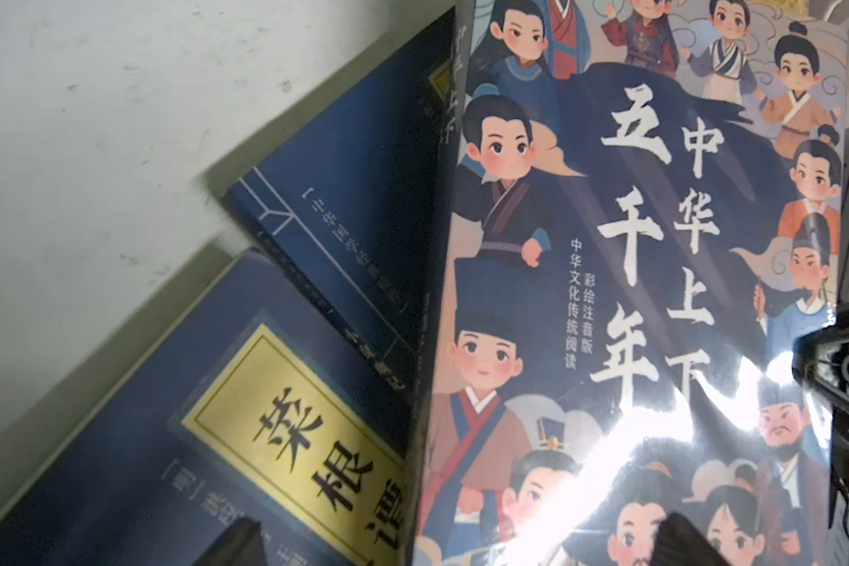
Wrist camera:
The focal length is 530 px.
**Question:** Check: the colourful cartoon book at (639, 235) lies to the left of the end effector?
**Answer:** No

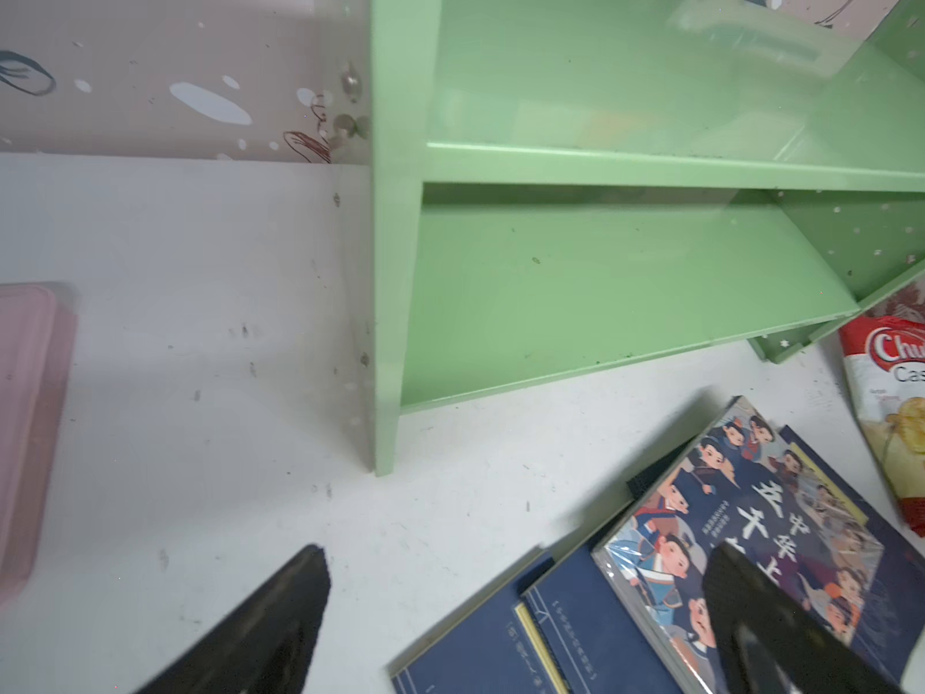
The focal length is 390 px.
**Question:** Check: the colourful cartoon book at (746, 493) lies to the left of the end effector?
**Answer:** No

